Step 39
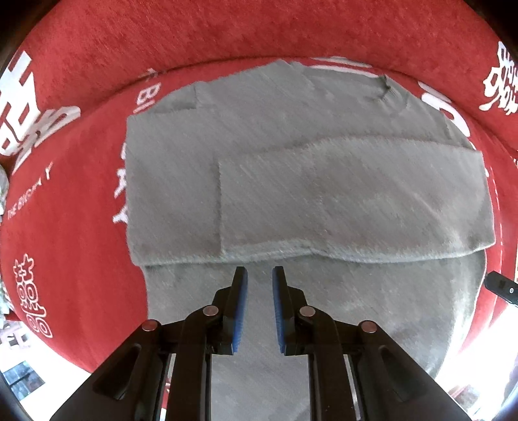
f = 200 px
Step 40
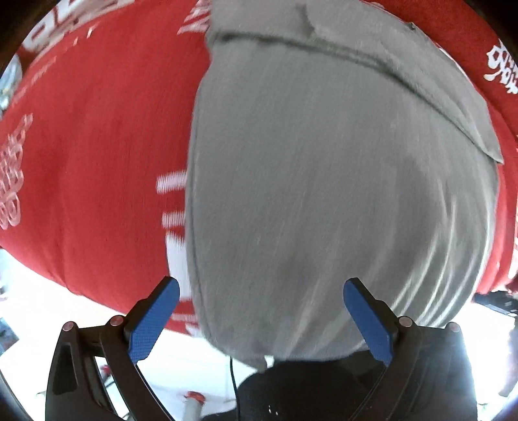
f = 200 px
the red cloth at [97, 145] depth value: 14.9 cm
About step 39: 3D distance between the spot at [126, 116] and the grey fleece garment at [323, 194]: 27.6 cm
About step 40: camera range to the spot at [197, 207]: 14.7 cm
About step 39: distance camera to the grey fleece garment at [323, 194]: 17.7 cm
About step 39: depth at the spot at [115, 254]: 18.0 cm
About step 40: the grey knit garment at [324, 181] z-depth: 14.5 cm
